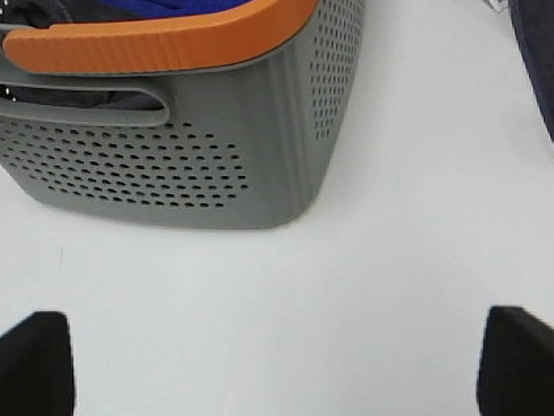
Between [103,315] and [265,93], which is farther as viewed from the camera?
[103,315]

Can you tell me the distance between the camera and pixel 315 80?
0.381m

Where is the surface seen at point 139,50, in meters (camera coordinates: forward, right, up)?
(0.295, -0.063, 0.072)

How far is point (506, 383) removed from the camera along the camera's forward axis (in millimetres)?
110

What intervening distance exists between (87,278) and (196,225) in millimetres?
84

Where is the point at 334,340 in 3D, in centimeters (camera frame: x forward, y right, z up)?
(39.7, 3.5, -8.0)

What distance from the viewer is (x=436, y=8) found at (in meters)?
0.555

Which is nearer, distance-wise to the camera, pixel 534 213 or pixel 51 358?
pixel 51 358

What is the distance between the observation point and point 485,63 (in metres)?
0.510

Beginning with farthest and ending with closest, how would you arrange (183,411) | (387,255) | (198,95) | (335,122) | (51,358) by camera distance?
(335,122)
(387,255)
(183,411)
(198,95)
(51,358)

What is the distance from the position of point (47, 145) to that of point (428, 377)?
0.265m

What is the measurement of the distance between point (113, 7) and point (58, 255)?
0.198 metres

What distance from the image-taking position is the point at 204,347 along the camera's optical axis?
408 mm

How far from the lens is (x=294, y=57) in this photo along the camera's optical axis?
33.0cm

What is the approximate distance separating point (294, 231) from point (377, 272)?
6.4 centimetres

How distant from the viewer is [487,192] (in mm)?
442

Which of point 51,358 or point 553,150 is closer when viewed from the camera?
point 51,358

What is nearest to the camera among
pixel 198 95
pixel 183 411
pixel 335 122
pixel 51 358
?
pixel 51 358

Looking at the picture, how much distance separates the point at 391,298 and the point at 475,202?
9.2 centimetres

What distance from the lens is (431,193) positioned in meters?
0.448

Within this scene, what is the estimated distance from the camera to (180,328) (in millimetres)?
417

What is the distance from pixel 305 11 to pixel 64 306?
10.26 inches

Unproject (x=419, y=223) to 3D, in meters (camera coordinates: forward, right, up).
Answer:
(0.436, 0.096, -0.010)
